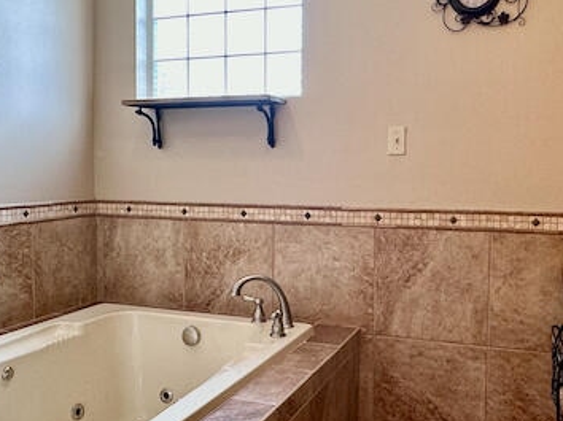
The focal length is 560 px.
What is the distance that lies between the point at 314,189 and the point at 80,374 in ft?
3.96

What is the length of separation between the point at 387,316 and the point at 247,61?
1.31 metres

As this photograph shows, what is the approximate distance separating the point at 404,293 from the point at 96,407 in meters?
1.32

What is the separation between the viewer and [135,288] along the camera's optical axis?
279 cm

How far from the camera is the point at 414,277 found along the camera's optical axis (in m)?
2.28

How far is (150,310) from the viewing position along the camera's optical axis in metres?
2.55

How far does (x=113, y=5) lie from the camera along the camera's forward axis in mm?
2747

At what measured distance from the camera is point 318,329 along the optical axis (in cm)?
233

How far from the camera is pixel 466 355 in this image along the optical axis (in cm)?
222

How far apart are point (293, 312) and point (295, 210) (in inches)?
17.7

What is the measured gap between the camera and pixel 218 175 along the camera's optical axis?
2.59 metres

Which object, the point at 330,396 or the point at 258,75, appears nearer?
the point at 330,396

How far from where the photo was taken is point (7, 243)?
7.72 feet

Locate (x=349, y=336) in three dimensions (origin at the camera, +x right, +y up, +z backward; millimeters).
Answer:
(276, -507, -2260)

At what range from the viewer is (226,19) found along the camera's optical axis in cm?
261

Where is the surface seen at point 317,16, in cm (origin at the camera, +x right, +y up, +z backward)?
(16, 83, -237)

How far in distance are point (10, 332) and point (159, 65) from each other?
1.38 m

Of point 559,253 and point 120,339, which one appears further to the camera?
point 120,339

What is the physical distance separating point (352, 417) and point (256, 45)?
5.50 feet

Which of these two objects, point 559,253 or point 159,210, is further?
point 159,210

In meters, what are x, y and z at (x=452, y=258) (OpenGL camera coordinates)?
(0.69, -0.19, -2.21)
